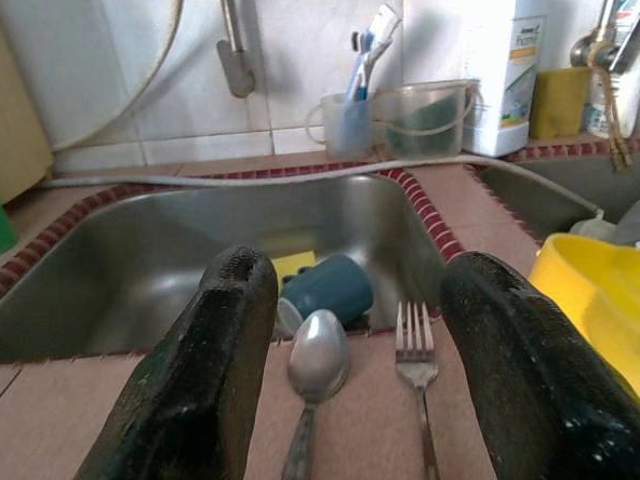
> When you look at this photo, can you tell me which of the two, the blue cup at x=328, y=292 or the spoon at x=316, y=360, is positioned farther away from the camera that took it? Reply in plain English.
The blue cup, I'd say.
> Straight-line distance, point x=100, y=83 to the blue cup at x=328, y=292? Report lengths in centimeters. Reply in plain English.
Just about 42.2cm.
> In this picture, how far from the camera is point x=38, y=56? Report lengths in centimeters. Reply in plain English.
I'd estimate 57.2cm.
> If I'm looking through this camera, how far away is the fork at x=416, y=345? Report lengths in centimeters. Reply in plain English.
It's 26.9cm away.
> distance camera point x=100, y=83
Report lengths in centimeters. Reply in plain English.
I'd say 59.1cm.
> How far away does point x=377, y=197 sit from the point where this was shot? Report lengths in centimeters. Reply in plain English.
It's 56.7cm away.
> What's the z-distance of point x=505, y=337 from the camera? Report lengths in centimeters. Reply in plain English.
Roughly 7.1cm.
